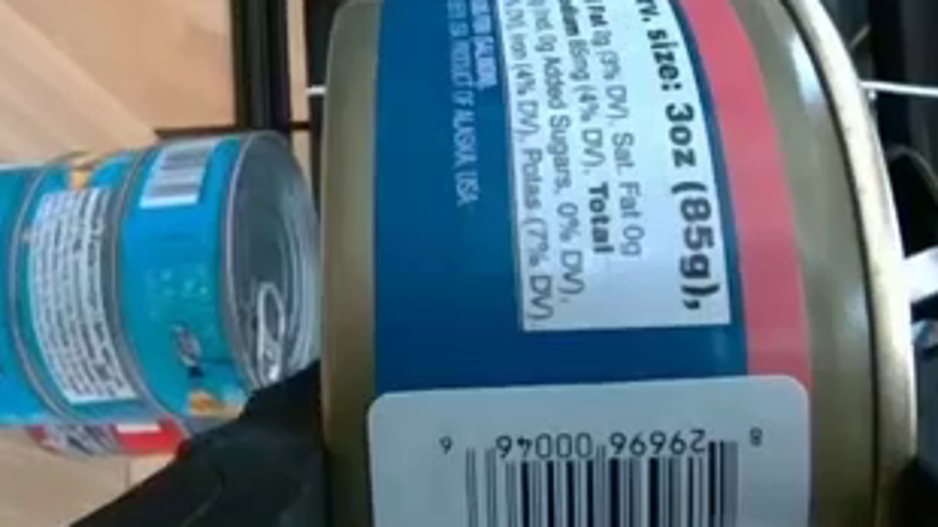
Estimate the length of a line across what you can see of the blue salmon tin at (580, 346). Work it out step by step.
Real size ≈ 4.2 cm
Endpoints: (323, 354), (910, 338)
Apparent size = √((910 - 323)² + (354 - 338)²) = 587 px
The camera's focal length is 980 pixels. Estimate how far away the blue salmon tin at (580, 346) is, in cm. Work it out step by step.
Depth = focal length × real size / apparent size = 980 × 4.2 / 587 = 7.0 cm
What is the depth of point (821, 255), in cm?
7.0
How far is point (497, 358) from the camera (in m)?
0.070
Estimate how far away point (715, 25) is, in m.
0.082
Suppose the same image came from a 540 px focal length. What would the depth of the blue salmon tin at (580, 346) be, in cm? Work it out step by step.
Depth = focal length × real size / apparent size = 540 × 4.2 / 587 = 3.9 cm
